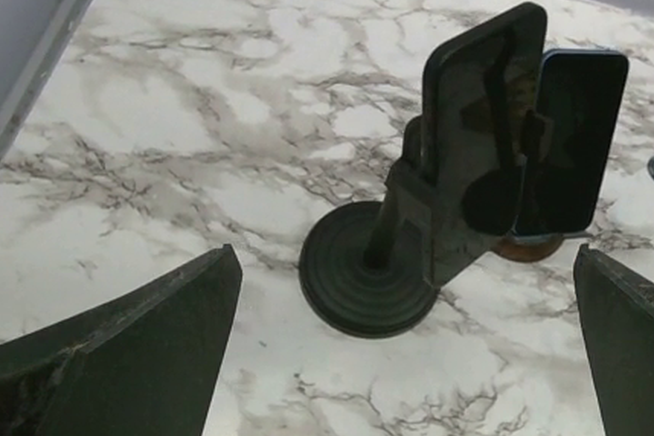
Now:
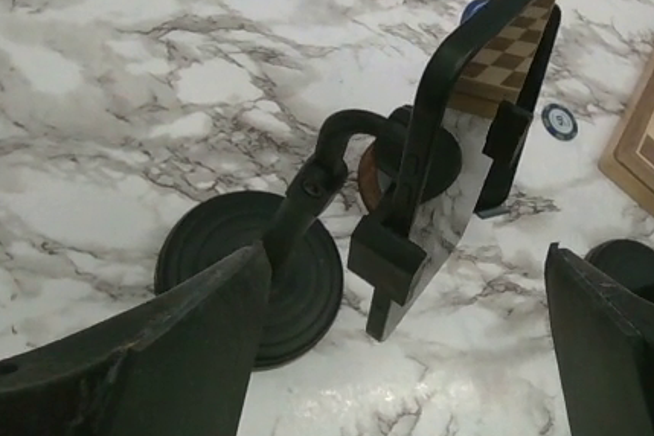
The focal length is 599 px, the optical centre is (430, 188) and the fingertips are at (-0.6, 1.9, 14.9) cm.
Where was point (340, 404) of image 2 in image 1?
[428, 377]
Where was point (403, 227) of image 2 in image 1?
[432, 181]
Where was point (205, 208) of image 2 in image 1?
[340, 211]
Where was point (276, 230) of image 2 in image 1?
[381, 226]
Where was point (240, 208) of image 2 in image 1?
[364, 212]
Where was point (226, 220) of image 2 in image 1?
[354, 220]
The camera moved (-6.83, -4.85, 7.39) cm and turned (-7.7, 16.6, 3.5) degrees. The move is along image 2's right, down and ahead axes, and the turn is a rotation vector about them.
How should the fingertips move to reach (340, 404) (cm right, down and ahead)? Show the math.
Match in image 1: (428, 377)
Lens distortion: small
Corrected for the turn = (428, 377) rotated by (7.7, -16.6, -3.5) degrees = (262, 302)
Shift in y = 302 - 404 = -102 px
Pixels from centre = 302 - 188 = 114 px
Depth = (focal length · move down - pixels from centre · move ahead) / shift = (599 · (-4.85) - 114 · 7.39) / (-102) = (-2905.15 - 842.46) / (-102) = -3747.61 / (-102) = 36.7 cm
Right of the camera = (x - centre x) · depth / focal length = (340 - 430) · 36.7 / 599 = -5.5 cm
Down from the camera = (y - centre y) · depth / focal length = (404 - 188) · 36.7 / 599 = 13.2 cm
From the fingertips = (right, down, depth) - fingertips = (-5.5, 13.2, 36.7) - (-0.6, 1.9, 14.9) = (-4.9, 11.3, 21.8) cm
Is that point where the fingertips would close? no
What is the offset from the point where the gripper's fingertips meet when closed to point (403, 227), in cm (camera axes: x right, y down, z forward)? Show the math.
Match in image 1: (432, 181)
Lens distortion: small
Corrected for the turn = (432, 181) rotated by (7.7, -16.6, -3.5) degrees = (249, 103)
Shift in x = 249 - 403 = -154 px
Pixels from centre = 249 - 430 = -181 px
Depth = (focal length · move right - pixels from centre · move ahead) / shift = (599 · (-6.83) - (-181) · 7.39) / (-154) = (-4091.17 - (-1337.59)) / (-154) = -2753.58 / (-154) = 17.9 cm
Right of the camera = (x - centre x) · depth / focal length = (403 - 430) · 17.9 / 599 = -0.8 cm
Down from the camera = (y - centre y) · depth / focal length = (227 - 188) · 17.9 / 599 = 1.2 cm
From the fingertips = (right, down, depth) - fingertips = (-0.8, 1.2, 17.9) - (-0.6, 1.9, 14.9) = (-0.2, -0.7, 3.0) cm
Is that point where the fingertips would close? no
